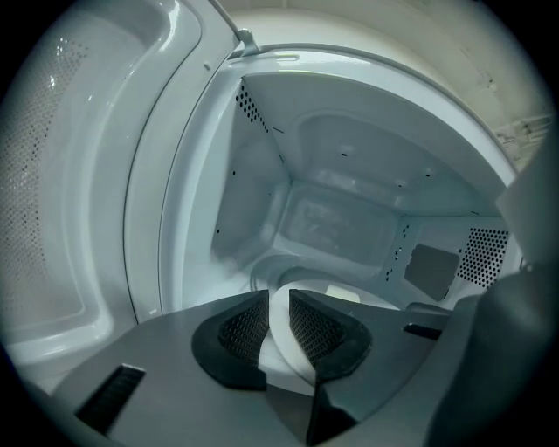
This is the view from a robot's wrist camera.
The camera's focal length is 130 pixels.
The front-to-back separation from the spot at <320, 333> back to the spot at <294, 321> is 28 mm.
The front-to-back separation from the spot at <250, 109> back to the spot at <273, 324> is 20 mm.
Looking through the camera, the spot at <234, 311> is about 71 mm away.
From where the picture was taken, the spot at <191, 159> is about 63 mm away.
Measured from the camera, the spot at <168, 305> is 74 mm away.
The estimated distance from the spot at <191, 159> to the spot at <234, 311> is 95 mm.
